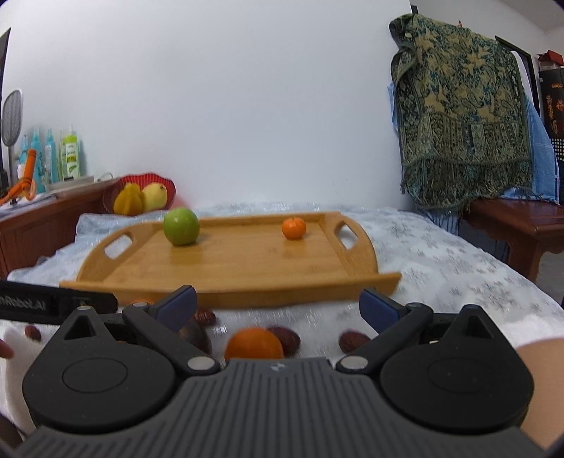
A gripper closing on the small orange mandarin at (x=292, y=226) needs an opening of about 3.6 centimeters.
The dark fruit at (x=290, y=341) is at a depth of 18.2 centimeters.
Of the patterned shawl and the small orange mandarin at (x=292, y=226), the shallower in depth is the small orange mandarin.
